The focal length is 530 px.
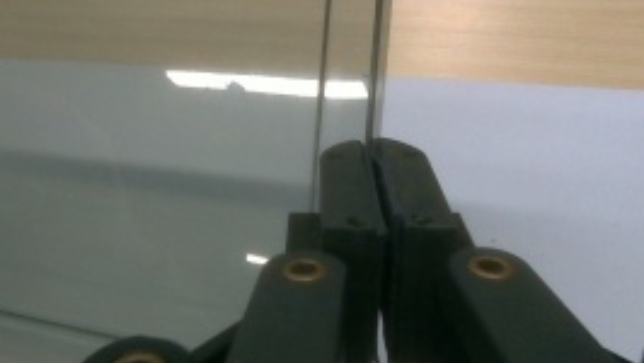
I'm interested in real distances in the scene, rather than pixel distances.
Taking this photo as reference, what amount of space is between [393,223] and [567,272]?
0.365ft

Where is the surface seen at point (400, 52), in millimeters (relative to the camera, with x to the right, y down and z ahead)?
(39, -65, 260)

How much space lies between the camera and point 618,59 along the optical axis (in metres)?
0.236

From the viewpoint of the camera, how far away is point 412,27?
26.8 centimetres

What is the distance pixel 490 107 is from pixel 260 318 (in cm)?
17.0

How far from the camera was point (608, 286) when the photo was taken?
0.537ft

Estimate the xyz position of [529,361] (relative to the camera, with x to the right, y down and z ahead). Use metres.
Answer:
(0.021, 0.018, 0.055)

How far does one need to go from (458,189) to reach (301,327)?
0.140 m

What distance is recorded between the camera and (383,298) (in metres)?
0.084

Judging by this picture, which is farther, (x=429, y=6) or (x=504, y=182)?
(x=429, y=6)

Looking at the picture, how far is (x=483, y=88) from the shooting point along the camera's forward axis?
0.214 m

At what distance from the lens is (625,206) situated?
0.177 metres

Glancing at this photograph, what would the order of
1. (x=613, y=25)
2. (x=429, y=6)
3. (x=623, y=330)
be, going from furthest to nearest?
(x=429, y=6), (x=613, y=25), (x=623, y=330)

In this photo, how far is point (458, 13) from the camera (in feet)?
0.883

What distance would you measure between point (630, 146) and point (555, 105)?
0.100 feet

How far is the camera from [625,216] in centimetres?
17.6

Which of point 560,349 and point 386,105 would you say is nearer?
point 560,349

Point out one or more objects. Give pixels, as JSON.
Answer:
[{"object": "lid", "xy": [110, 76]}]
